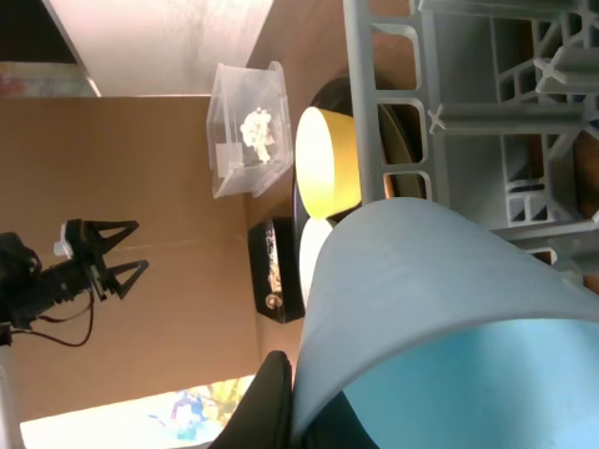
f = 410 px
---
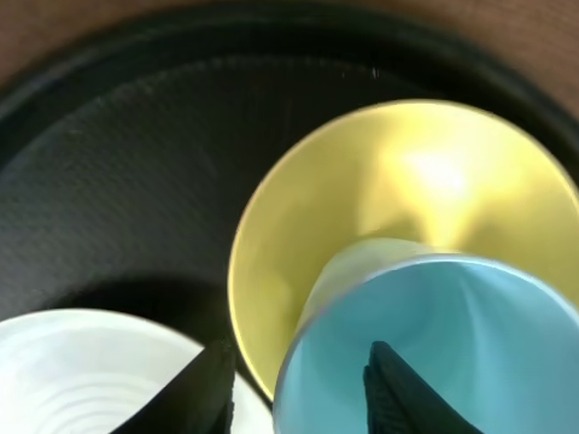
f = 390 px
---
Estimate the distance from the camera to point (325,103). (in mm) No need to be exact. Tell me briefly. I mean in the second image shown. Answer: 169mm or so.
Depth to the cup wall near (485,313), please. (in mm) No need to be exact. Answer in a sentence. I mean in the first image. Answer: That's 67mm.
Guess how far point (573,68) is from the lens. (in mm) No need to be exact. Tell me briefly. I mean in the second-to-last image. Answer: Somewhere near 115mm.
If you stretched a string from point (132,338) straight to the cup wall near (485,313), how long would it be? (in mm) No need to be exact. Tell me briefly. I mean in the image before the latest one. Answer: Looks like 1136mm.
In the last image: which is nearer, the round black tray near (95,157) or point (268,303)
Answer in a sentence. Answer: Point (268,303) is closest.
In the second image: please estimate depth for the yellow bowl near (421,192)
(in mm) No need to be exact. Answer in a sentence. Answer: The yellow bowl near (421,192) sits about 158mm away.
